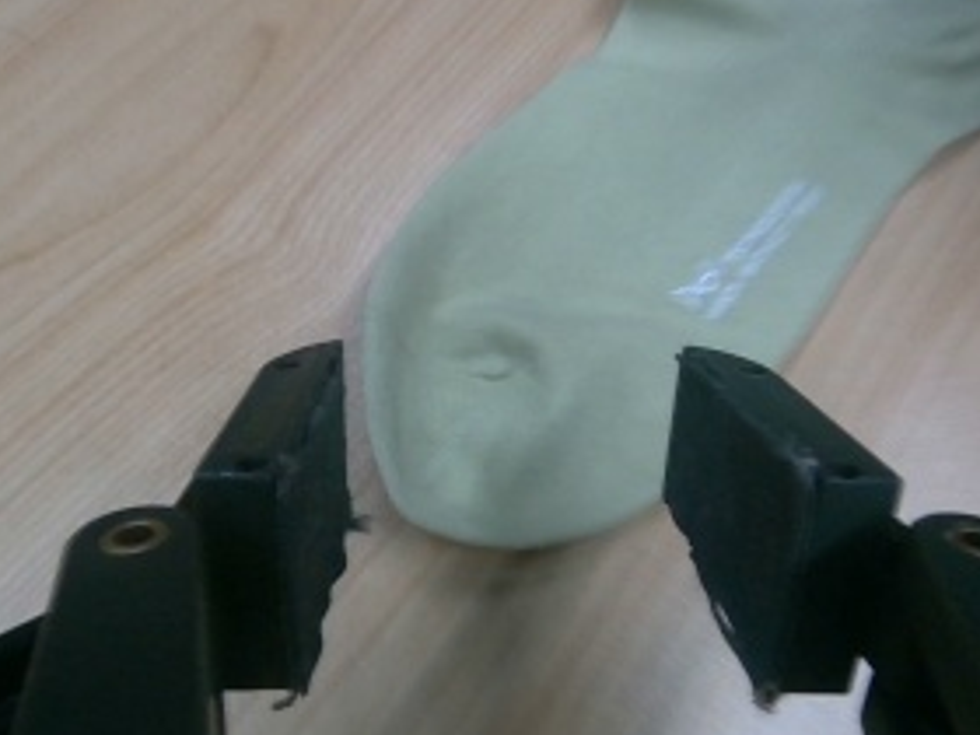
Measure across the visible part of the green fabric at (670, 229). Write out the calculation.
Real size ≈ 8.0 cm
Edges: (530, 102), (791, 340)
Size in the image = √((791 − 530)² + (340 − 102)²) = 353 px
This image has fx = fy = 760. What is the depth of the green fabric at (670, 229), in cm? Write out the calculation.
Distance = focal length × real size / size in the image = 760 × 8.0 / 353 = 17.2 cm
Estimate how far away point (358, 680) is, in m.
0.129
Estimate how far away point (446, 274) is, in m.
0.159
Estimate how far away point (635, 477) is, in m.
0.143
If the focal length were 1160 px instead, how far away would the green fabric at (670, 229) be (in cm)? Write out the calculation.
Distance = focal length × real size / size in the image = 1160 × 8.0 / 353 = 26.3 cm
